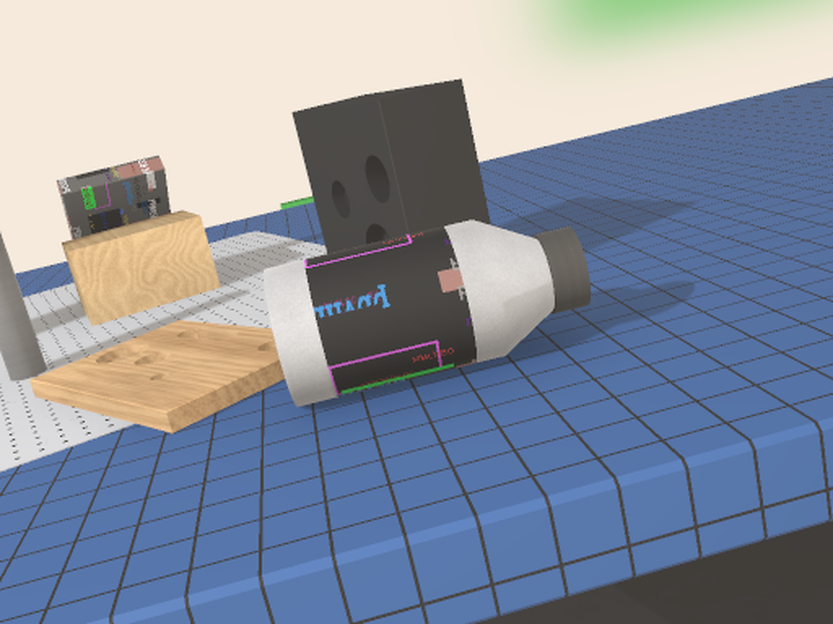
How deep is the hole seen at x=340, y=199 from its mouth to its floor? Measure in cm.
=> 0.6
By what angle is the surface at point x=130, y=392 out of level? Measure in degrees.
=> 0
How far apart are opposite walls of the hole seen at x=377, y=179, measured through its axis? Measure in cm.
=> 2.2
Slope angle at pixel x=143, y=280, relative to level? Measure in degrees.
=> 90
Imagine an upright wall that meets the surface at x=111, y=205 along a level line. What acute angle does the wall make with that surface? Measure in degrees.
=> 42
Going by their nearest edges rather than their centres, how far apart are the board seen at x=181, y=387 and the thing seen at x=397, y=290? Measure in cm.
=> 1.2
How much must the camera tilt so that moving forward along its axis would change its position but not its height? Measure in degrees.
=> 15
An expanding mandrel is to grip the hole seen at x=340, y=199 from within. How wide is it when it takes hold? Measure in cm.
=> 1.9
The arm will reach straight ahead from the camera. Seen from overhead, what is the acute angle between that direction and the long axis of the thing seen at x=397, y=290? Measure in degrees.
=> 87
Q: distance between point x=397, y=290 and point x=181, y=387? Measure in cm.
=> 10.5
